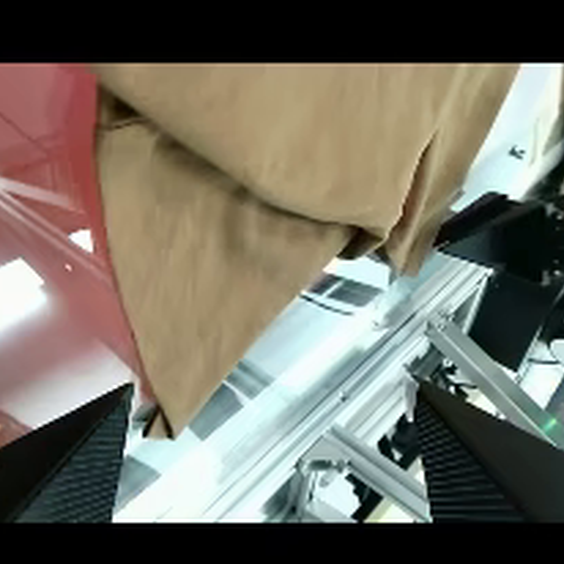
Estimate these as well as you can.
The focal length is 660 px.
> Guess how far the spot at pixel (x=206, y=143) is from the lens. Roughly is fine.
254 millimeters.
> Is it more than 1000 millimeters from the camera to the spot at pixel (x=209, y=436)? Reply YES or NO.
NO.
> Depth estimate for the spot at pixel (x=373, y=302), please. Roughly is fine.
533 millimeters.
> The spot at pixel (x=321, y=297) or the spot at pixel (x=286, y=190), which one's closer?
The spot at pixel (x=286, y=190).
> Give the depth of the spot at pixel (x=310, y=231) relative to the camera. Roughly is fine.
367 millimeters.
> how far is it the spot at pixel (x=373, y=302) to the spot at pixel (x=209, y=436)
Roughly is fine.
187 millimeters.
> How far are the spot at pixel (x=310, y=231) and the spot at pixel (x=286, y=190) from each other? Roughly is fine.
69 millimeters.
